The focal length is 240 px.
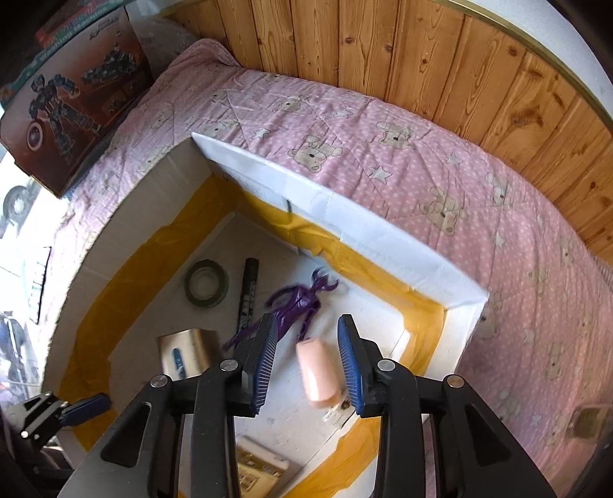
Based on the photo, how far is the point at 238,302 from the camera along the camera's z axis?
0.22m

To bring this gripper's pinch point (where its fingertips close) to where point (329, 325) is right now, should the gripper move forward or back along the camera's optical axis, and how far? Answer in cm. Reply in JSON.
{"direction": "forward", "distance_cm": 8.0}

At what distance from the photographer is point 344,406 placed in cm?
17.3

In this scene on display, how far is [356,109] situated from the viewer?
0.31 meters

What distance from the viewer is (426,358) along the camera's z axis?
12.5cm

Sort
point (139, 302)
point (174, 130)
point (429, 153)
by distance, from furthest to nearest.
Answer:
1. point (174, 130)
2. point (429, 153)
3. point (139, 302)

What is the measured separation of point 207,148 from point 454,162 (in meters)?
0.31

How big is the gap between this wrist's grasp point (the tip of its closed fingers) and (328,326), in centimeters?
8.5

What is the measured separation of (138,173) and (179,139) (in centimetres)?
9.0

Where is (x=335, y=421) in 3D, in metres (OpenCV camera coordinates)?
(0.026, 0.144, 0.173)

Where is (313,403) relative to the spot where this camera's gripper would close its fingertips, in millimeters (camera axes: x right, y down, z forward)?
(4, 71, 24)

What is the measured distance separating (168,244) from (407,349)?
22.4 centimetres

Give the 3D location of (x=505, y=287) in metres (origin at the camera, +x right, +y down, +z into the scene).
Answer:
(0.236, 0.034, 0.205)

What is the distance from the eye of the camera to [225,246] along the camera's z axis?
24.0cm

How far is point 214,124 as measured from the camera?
0.32 m

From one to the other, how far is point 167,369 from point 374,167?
0.31 metres

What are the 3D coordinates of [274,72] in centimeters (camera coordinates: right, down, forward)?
(-6.8, -39.4, 37.8)

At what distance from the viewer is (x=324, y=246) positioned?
174mm

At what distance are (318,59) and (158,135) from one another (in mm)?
328

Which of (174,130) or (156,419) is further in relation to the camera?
(174,130)

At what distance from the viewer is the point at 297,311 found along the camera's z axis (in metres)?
0.20

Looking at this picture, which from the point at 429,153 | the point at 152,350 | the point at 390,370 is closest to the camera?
the point at 390,370

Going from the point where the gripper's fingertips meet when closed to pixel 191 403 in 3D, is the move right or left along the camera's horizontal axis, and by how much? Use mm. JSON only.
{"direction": "left", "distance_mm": 41}

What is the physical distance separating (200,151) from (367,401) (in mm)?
186

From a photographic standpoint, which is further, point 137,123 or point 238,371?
point 137,123

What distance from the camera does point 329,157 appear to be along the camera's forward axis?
0.909 ft

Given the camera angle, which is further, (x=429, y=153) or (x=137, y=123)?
(x=137, y=123)
